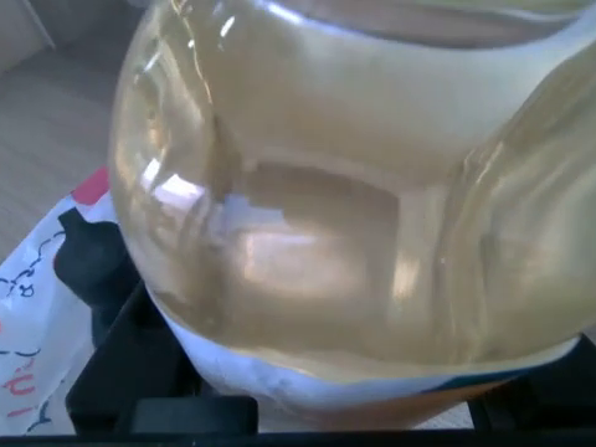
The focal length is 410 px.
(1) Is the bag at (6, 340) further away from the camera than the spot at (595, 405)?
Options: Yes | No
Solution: Yes
